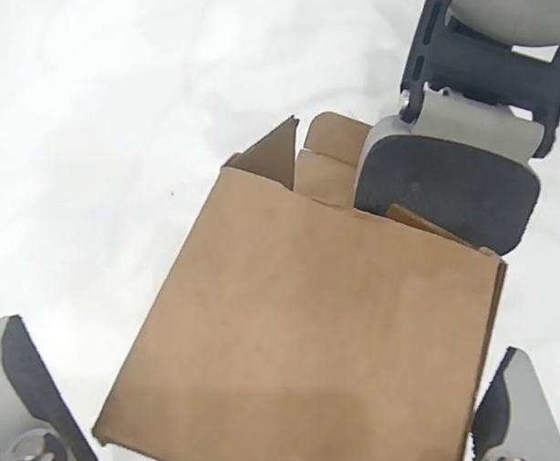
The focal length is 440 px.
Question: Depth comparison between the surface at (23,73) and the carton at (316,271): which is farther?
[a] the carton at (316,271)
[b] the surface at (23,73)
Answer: [b]

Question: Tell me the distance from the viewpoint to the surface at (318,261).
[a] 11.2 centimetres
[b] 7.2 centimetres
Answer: [a]

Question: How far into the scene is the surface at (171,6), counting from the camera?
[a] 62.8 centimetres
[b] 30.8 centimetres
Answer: [b]

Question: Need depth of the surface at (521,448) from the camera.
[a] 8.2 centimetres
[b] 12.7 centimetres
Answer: [a]

